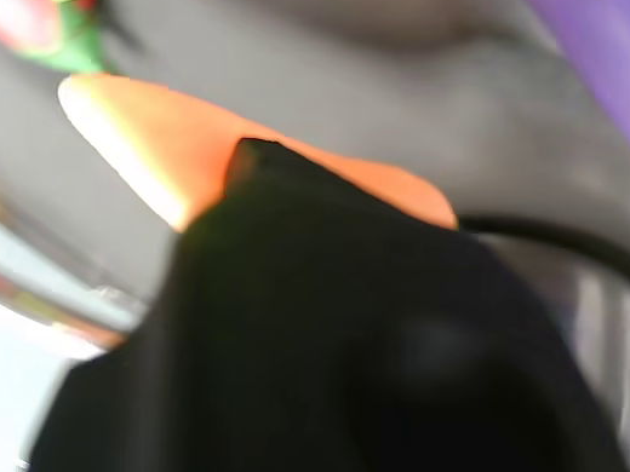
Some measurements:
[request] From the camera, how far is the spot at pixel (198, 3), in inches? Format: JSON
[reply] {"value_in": 6.2}
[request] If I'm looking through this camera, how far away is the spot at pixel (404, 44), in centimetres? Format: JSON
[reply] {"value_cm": 14.9}
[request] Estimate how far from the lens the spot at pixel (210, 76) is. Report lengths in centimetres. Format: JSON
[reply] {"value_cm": 18.9}
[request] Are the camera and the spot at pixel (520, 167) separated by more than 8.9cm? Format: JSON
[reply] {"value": true}
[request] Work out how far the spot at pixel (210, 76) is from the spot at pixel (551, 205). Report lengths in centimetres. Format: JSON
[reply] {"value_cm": 14.2}
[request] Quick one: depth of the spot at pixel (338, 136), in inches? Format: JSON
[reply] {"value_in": 7.8}
